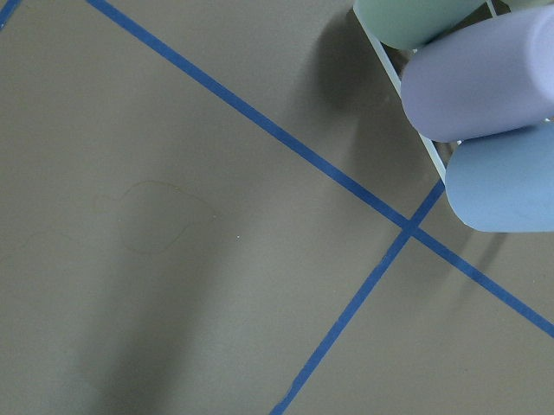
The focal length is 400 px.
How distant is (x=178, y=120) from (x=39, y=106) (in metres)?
0.121

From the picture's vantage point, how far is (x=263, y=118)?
1.168 ft

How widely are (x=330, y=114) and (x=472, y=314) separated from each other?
0.750ft

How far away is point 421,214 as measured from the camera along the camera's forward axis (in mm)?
367

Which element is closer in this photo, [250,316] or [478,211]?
[478,211]

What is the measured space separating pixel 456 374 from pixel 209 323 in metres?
0.237

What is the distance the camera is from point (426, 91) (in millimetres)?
270

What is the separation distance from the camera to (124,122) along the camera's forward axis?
351 millimetres

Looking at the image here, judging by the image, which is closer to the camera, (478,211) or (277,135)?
(478,211)

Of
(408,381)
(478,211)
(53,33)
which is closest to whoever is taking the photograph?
(478,211)

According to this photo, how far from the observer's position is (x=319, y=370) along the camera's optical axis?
37.0 centimetres

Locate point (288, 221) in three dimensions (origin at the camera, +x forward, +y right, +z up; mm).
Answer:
(362, 10, -14)

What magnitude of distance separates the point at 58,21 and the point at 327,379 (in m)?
0.401

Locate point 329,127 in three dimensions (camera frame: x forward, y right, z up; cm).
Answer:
(35.9, 4.7, 7.1)

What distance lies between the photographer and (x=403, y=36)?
0.937 feet

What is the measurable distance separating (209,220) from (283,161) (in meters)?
0.086

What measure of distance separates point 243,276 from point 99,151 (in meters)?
0.169

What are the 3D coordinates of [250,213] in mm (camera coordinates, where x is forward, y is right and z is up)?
(360, -24, -6)

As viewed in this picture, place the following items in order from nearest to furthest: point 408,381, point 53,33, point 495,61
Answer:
1. point 495,61
2. point 53,33
3. point 408,381

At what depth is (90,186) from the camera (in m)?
0.353

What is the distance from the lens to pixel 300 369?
36.9 centimetres

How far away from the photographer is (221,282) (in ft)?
1.188

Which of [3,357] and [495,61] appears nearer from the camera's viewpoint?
[495,61]
